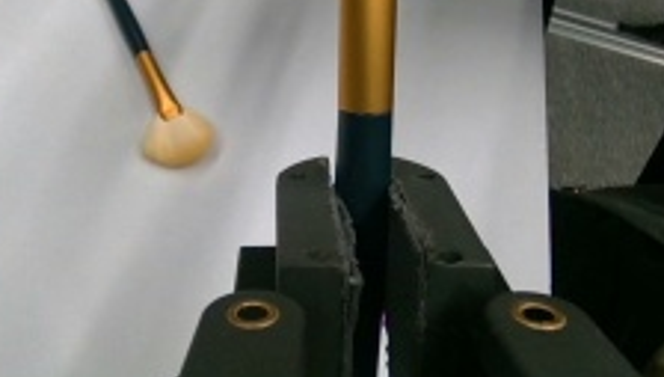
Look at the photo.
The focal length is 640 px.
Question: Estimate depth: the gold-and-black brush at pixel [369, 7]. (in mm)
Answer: 88 mm

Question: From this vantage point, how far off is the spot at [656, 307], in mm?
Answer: 331 mm

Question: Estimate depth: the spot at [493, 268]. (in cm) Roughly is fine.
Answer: 8 cm

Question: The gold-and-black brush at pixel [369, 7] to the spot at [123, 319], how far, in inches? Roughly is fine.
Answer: 6 in

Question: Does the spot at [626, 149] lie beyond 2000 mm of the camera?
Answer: No

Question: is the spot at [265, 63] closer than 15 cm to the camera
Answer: No

